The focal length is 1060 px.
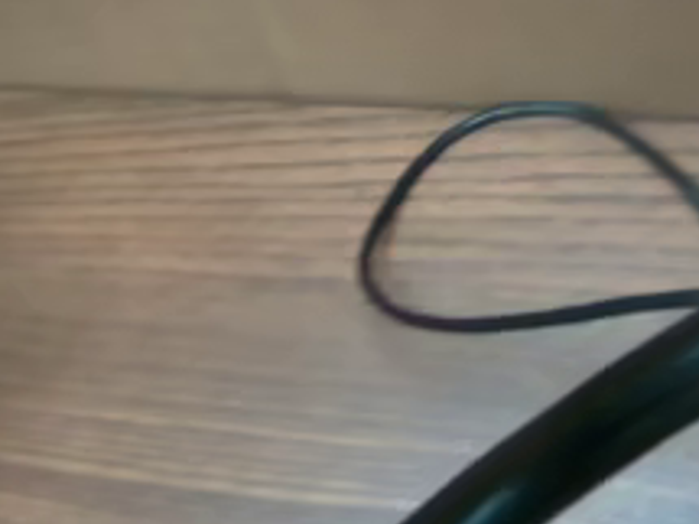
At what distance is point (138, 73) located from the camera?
437 millimetres

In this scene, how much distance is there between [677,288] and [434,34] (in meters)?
0.122

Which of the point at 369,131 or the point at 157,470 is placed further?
the point at 369,131

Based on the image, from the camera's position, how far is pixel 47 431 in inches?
15.86

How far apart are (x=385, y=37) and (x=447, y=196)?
0.212 ft

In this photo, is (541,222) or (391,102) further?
(391,102)

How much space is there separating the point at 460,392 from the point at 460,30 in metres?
0.126

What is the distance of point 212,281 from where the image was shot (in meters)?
0.412

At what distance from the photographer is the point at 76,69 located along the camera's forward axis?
1.454 feet

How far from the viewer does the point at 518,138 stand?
1.332ft

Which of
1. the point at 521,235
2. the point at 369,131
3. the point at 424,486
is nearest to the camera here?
the point at 424,486

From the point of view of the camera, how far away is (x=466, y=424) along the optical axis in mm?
370

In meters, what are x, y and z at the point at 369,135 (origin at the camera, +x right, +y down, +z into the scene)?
(0.007, -0.050, 0.421)

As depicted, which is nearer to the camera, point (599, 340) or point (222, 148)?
point (599, 340)

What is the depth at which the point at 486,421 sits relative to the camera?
1.211 feet

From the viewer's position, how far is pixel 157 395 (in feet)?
1.309

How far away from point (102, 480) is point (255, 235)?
0.361 feet

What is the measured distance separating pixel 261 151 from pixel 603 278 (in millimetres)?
144

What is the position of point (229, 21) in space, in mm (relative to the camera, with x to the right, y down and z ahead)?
(-45, -89, 390)

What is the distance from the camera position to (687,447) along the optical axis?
1.155 ft

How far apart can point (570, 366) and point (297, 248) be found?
0.367 feet

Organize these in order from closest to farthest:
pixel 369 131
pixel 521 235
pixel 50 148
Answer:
pixel 521 235 < pixel 369 131 < pixel 50 148

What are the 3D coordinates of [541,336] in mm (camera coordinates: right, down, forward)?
(67, 26, 376)
